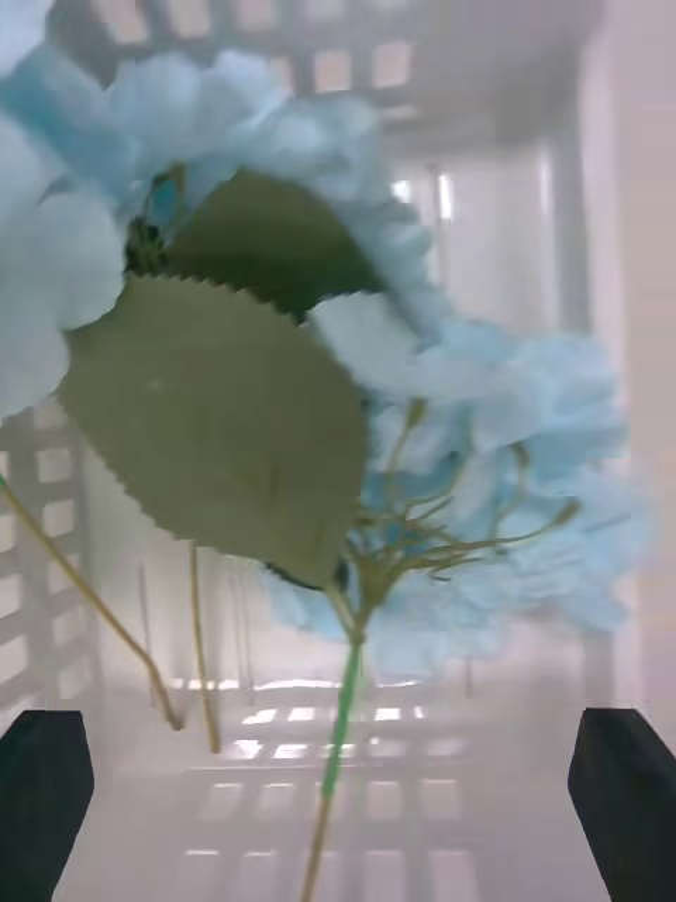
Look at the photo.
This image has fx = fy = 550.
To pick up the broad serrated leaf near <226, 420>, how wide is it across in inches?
3.3
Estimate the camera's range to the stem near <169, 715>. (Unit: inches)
10.9
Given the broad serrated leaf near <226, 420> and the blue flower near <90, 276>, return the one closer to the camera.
blue flower
